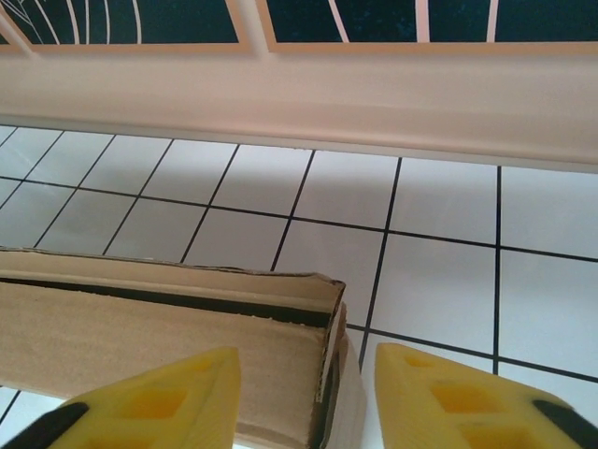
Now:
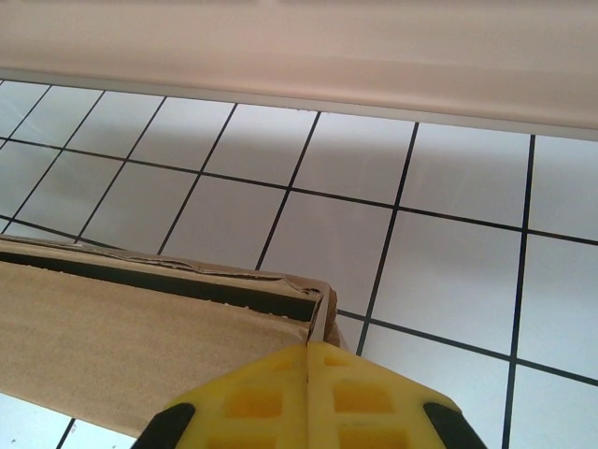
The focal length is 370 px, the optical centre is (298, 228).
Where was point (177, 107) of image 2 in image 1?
[184, 148]
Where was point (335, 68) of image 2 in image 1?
[327, 113]
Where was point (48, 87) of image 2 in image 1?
[61, 132]
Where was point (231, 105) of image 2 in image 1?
[234, 146]
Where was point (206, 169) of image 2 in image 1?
[213, 203]
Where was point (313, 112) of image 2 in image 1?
[308, 151]
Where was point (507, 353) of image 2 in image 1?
[490, 352]
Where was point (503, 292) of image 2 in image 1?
[483, 300]
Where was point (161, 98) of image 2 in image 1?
[168, 141]
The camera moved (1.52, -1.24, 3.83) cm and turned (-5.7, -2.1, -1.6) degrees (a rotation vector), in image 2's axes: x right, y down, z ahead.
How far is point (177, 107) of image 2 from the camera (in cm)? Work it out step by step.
In image 1: (184, 148)
Lens distortion: small
Without the rotation = (184, 148) rotated by (5.7, 2.1, 1.6) degrees = (199, 107)
Parallax in x = 199 - 177 = 22 px
Pixels from centre = 199 - 298 = -99 px
Depth = (focal length * move right - pixels from centre * move ahead) / parallax = (370 * 1.52 - (-99) * 3.83) / 22 = (562.4 - (-379.17)) / 22 = 941.57 / 22 = 42.8 cm
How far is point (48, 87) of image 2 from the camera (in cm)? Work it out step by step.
In image 1: (61, 132)
Lens distortion: small
Without the rotation = (61, 132) rotated by (5.7, 2.1, 1.6) degrees = (76, 88)
Parallax in x = 76 - 48 = 28 px
Pixels from centre = 76 - 298 = -222 px
Depth = (focal length * move right - pixels from centre * move ahead) / parallax = (370 * 1.52 - (-222) * 3.83) / 28 = (562.4 - (-850.26)) / 28 = 1412.66 / 28 = 50.5 cm
